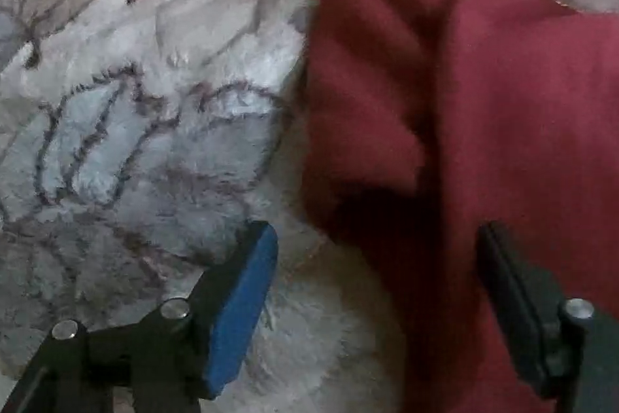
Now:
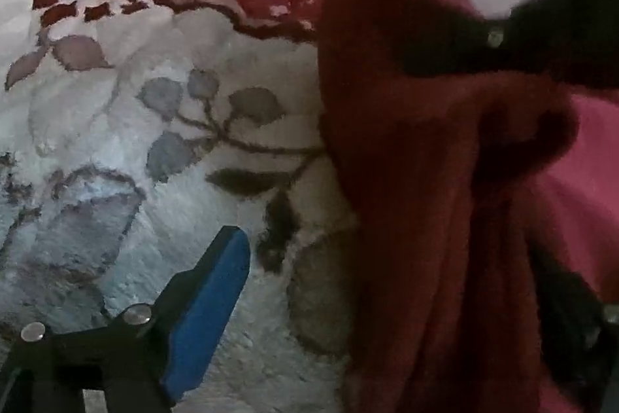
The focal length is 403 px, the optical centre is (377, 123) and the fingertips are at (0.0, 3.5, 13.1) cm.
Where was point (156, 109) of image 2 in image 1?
[307, 34]
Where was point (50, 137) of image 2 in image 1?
[183, 51]
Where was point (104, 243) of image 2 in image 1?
[257, 158]
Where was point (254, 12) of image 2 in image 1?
out of view
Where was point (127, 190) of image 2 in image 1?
[279, 108]
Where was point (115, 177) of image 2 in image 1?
[267, 94]
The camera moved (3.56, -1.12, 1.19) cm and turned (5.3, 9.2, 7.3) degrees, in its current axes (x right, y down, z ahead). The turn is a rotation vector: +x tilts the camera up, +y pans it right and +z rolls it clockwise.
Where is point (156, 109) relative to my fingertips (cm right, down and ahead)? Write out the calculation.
Match in image 1: (307, 34)
Lens distortion: too large to triangulate
Depth ≈ 16.2 cm
Right of the camera ≈ -10.0 cm
Down from the camera ≈ -0.6 cm
Offset = (right, down, depth) − fingertips = (-10.0, -0.6, 16.2) − (0.0, 3.5, 13.1) = (-10.0, -4.1, 3.1) cm
Would the fingertips close on that exact spot? no
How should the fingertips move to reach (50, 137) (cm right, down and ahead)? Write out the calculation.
Match in image 1: (183, 51)
Lens distortion: too large to triangulate
Depth ≈ 14.1 cm
Right of the camera ≈ -15.2 cm
Down from the camera ≈ 0.6 cm
Offset = (right, down, depth) − fingertips = (-15.2, 0.6, 14.1) − (0.0, 3.5, 13.1) = (-15.2, -2.9, 1.0) cm
Would the fingertips close on that exact spot? no
